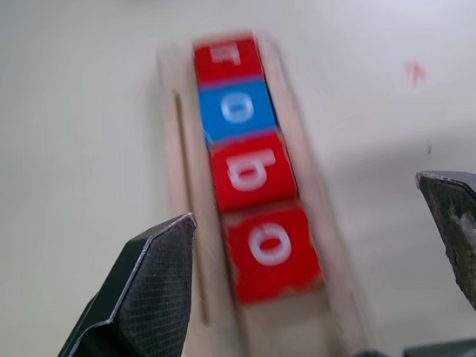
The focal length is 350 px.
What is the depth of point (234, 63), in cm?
15.8
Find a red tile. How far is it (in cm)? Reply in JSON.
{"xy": [271, 251], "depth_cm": 11.8}
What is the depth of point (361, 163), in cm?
14.6
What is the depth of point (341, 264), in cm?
12.5
